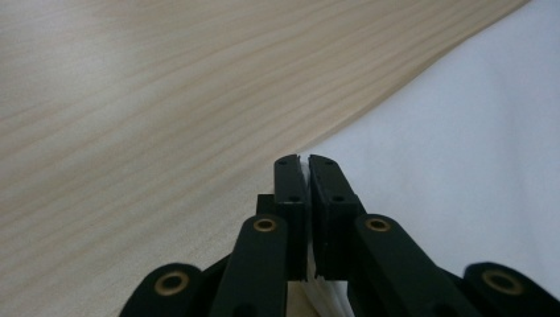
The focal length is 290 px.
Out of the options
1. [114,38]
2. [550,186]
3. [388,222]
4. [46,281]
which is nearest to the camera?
[388,222]

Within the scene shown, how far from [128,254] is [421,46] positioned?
0.211 m

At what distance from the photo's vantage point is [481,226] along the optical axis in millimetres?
104

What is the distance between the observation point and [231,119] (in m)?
0.145

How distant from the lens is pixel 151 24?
0.572 ft

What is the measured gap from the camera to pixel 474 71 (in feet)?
0.566

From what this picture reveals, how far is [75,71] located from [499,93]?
0.778 feet

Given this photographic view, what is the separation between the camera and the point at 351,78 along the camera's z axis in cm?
17.1

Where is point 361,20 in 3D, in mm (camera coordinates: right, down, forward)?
(58, -99, 203)

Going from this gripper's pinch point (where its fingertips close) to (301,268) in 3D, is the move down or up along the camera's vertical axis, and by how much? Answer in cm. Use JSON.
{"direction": "down", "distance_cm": 2.3}

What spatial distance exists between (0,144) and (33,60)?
53mm

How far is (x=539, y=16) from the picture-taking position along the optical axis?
0.204 m

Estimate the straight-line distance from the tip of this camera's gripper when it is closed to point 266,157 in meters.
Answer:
0.028

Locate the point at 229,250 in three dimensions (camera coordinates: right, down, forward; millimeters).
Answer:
(-20, 36, 112)

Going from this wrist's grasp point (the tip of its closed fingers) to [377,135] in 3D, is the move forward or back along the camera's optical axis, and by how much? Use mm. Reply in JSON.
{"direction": "forward", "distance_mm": 19}

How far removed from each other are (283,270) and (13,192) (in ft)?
0.396

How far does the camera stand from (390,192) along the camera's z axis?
11.1 cm

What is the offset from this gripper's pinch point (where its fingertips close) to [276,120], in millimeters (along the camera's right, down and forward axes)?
(-11, -27, 34)

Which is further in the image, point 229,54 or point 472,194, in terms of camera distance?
point 229,54

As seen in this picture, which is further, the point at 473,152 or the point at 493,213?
the point at 473,152

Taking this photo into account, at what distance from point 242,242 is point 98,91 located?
12.5 cm

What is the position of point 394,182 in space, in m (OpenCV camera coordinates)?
(0.045, 0.010, 0.114)

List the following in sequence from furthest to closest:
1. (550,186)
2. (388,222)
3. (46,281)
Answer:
(550,186) → (46,281) → (388,222)

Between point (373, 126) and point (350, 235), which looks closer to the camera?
point (350, 235)

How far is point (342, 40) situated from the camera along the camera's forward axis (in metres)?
0.189

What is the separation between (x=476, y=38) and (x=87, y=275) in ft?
0.817

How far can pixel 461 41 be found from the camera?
0.205 metres
